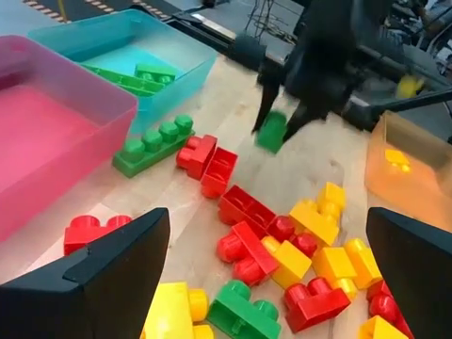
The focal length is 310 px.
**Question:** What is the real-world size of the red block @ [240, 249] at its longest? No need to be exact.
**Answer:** Roughly 6 centimetres.

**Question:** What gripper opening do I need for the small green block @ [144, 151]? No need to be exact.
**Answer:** Roughly 4 centimetres.

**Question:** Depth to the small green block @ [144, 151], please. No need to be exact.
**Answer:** Roughly 38 centimetres.

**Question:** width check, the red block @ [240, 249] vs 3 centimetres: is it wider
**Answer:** Yes.

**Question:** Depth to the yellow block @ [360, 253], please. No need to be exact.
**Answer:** Roughly 38 centimetres.

